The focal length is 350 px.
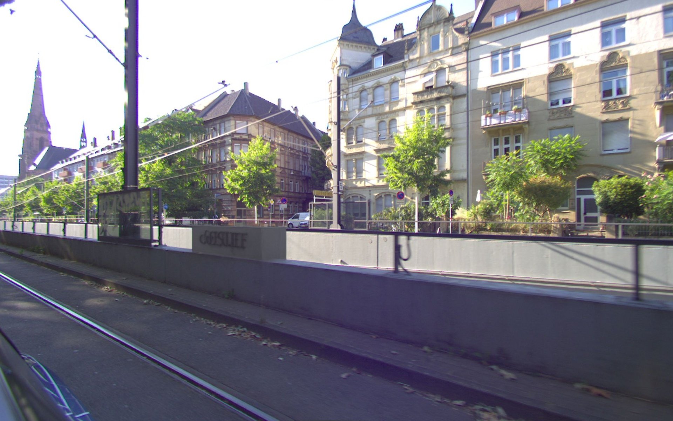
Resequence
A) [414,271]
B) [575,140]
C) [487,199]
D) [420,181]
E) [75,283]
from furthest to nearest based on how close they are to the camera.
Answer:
[487,199] > [575,140] > [420,181] > [414,271] > [75,283]

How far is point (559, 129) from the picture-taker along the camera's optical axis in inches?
1006

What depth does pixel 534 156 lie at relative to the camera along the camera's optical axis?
25.4m

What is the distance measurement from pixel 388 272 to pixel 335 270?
7.80 feet

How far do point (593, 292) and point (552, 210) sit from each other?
13764 mm

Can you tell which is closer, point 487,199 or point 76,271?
point 76,271

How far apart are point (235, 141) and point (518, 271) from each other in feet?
148

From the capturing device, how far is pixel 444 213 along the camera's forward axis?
2827cm

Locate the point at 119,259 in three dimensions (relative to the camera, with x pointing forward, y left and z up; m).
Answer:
(7.99, 4.85, -1.11)

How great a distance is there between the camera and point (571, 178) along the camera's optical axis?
2511 centimetres

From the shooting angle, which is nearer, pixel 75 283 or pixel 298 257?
pixel 75 283

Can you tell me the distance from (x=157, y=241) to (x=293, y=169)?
179 feet

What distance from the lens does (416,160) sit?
22.2 meters

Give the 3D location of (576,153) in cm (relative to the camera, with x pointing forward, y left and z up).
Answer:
(2358, -1654, 364)

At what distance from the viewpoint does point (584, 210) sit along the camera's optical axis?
24.8 meters

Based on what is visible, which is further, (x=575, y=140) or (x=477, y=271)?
(x=575, y=140)

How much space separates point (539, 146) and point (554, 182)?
13.1 ft

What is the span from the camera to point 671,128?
2196 centimetres

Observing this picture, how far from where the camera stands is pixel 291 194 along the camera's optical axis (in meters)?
60.4

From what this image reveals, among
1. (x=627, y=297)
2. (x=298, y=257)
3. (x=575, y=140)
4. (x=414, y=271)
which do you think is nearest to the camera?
(x=627, y=297)

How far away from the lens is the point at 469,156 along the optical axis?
29358 mm

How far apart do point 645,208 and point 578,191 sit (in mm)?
5435

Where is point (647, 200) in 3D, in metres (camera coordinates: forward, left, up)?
(18.86, -17.05, 0.45)
